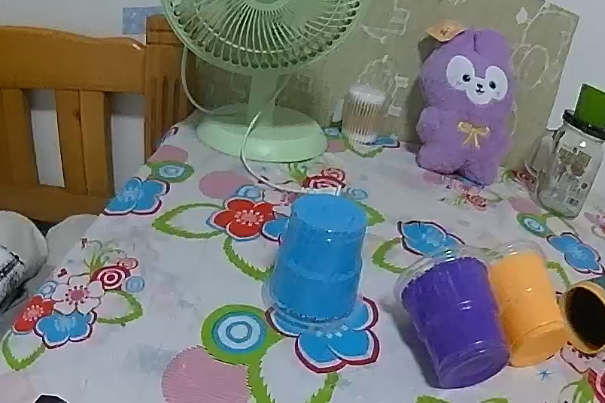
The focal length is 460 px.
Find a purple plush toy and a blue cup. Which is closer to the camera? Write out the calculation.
Purple plush toy: pixel (466, 80), depth ≈ 54.2 cm
Blue cup: pixel (319, 260), depth ≈ 31.1 cm
Comparison: 31.1 < 54.2
Closer: blue cup
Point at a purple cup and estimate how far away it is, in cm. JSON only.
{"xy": [445, 290], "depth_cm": 29.6}
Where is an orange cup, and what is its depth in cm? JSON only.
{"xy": [532, 325], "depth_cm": 29.6}
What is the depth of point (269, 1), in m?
0.402
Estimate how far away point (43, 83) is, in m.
0.663
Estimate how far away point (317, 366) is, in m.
0.308
